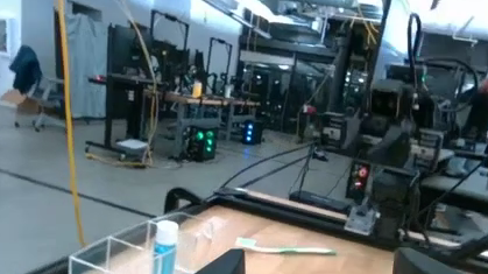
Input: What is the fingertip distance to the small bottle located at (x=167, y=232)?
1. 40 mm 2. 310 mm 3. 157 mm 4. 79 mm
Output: 2
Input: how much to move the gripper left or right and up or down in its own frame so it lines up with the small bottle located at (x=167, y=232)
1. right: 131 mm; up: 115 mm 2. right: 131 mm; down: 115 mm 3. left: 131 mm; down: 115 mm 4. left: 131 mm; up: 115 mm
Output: 3
